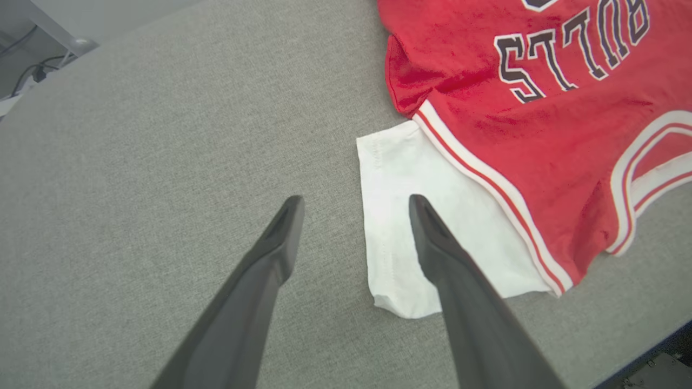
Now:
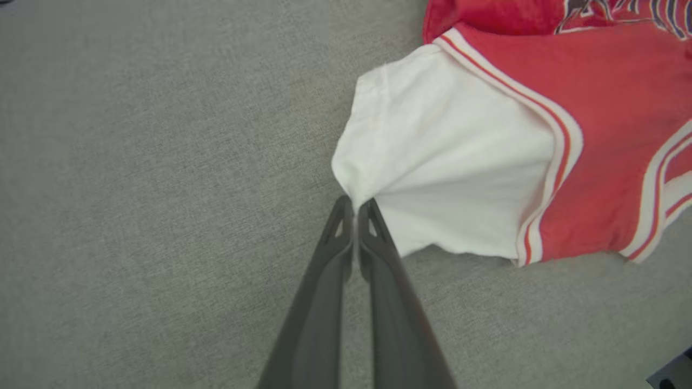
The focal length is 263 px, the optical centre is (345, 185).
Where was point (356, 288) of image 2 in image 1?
[322, 282]
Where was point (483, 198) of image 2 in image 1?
hidden
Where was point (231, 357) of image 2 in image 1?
hidden
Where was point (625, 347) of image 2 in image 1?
[571, 339]
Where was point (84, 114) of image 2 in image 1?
[120, 151]
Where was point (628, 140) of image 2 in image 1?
[551, 154]
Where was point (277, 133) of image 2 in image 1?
[263, 161]
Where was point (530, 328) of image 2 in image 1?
hidden
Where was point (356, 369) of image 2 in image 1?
[322, 350]
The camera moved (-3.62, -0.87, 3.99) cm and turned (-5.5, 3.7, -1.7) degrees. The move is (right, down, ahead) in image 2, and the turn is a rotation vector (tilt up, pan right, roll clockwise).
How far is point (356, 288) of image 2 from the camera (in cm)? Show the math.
In image 1: (322, 282)
Lens distortion: small
Without the rotation = (322, 282) rotated by (5.5, -3.7, 1.7) degrees = (303, 254)
Parallax in x = 303 - 356 = -53 px
Pixels from centre = 303 - 345 = -42 px
Depth = (focal length * move right - pixels from centre * move ahead) / parallax = (263 * (-3.62) - (-42) * 3.99) / (-53) = (-952.06 - (-167.58)) / (-53) = -784.48 / (-53) = 14.8 cm
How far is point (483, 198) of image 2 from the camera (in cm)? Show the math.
In image 1: hidden, so can't triangulate
Depth by eye: about 15.0 cm
